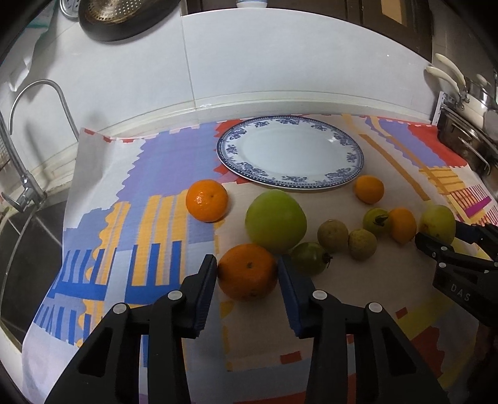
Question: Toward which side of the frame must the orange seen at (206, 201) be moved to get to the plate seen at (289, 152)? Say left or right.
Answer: right

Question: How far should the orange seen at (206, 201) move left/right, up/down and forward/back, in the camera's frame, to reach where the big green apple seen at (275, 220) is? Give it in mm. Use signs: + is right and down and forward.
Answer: +54, +15, -36

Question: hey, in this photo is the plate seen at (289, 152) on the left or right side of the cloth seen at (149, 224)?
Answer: right

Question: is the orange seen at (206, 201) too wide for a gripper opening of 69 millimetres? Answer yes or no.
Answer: No.

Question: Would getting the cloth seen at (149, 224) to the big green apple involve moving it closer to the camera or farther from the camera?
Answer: closer

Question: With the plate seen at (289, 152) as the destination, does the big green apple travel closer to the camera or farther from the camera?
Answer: farther

